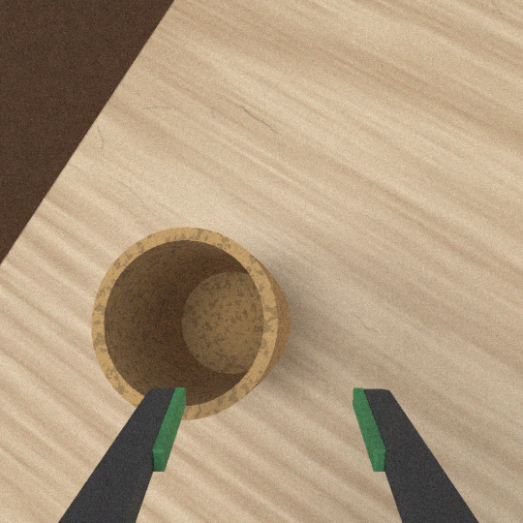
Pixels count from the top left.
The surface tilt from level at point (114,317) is 90°.
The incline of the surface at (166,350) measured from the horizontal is 87°.
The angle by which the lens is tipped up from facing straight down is 11°.
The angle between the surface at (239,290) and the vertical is 90°.
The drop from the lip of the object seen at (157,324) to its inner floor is 68 mm.
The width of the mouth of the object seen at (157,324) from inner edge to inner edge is 47 mm.
